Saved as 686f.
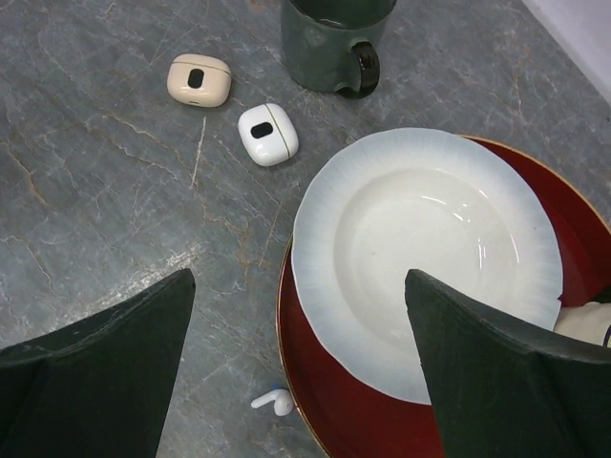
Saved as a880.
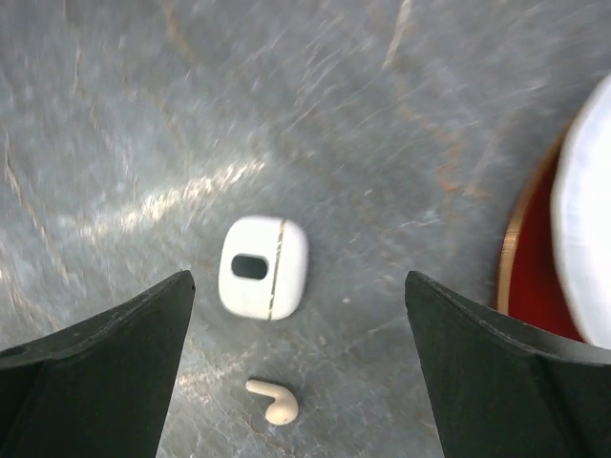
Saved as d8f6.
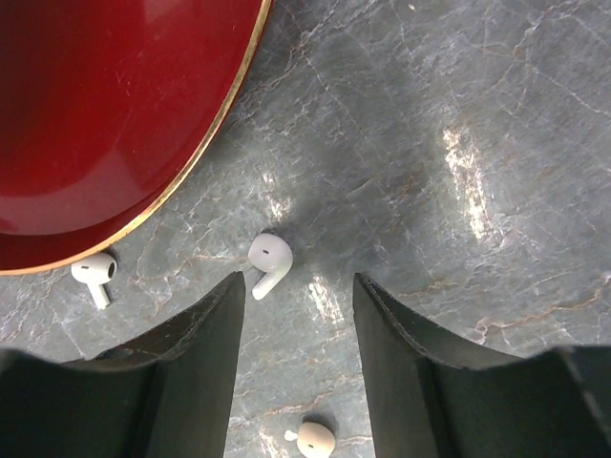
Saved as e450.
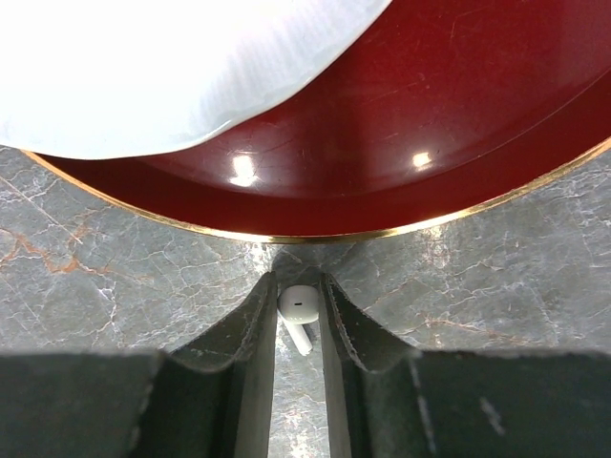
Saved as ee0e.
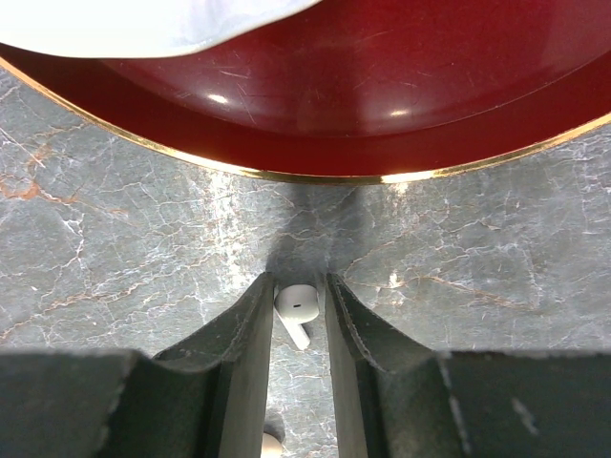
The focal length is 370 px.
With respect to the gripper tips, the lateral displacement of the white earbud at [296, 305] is 0.1 cm left.
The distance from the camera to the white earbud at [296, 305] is 15.0 cm.
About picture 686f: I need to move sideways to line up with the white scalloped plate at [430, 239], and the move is 10.7 cm right.
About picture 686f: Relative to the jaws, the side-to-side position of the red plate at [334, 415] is 2.5 cm right.
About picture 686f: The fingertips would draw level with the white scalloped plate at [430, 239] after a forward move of 11.2 cm.
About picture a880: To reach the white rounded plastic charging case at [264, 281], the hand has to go left.
